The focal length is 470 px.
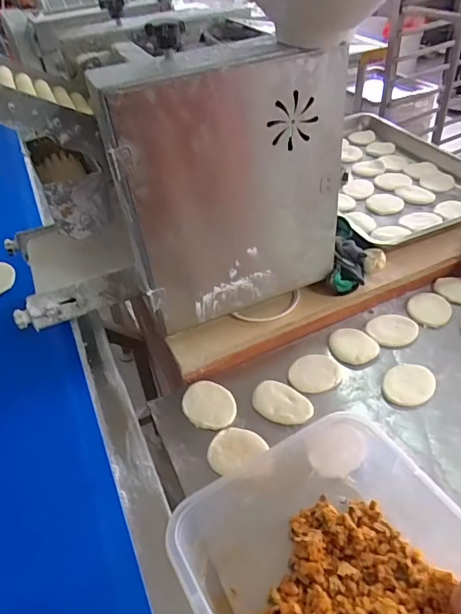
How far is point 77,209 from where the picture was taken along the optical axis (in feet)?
2.232

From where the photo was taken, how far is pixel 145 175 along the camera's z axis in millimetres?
604

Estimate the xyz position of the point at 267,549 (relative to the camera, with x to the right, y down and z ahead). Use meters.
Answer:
(0.049, 0.323, 0.617)

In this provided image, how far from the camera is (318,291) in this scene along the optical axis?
0.849 metres

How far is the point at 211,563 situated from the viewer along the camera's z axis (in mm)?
555

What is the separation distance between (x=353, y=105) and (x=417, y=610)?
261.0 cm

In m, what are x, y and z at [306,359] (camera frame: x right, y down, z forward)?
(0.129, 0.089, 0.790)

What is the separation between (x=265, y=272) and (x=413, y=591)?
1.571 ft

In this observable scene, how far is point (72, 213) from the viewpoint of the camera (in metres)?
0.680

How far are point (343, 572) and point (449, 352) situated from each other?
420 mm

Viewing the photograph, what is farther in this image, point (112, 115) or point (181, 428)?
point (181, 428)

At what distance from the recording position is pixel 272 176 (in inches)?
26.34

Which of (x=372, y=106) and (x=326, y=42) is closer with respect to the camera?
(x=326, y=42)

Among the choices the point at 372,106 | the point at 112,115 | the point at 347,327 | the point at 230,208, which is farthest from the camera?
the point at 372,106

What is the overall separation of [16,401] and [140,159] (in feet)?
1.426

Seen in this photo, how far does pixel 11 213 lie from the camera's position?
124.7 centimetres

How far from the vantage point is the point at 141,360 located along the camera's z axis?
4.281ft

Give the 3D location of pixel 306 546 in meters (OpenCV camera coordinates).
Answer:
(0.089, 0.282, 0.544)

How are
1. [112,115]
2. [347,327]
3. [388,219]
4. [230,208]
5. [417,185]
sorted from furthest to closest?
[417,185] → [388,219] → [347,327] → [230,208] → [112,115]

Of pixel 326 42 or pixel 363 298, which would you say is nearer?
pixel 326 42

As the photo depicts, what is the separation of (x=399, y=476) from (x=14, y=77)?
781 mm

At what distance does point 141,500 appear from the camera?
597mm

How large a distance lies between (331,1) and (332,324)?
0.512m
